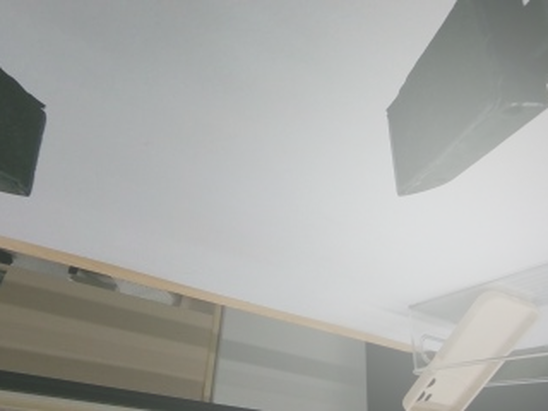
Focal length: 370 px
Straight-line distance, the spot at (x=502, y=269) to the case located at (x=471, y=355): 3.6 inches.
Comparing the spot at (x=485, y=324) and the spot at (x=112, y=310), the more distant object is the spot at (x=112, y=310).
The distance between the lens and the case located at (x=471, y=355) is 14.8 inches.
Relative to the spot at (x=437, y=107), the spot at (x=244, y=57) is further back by 4.3 inches.
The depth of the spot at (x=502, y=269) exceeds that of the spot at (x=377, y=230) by 1.9 inches.
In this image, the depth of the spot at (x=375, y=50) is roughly 6.9 inches.
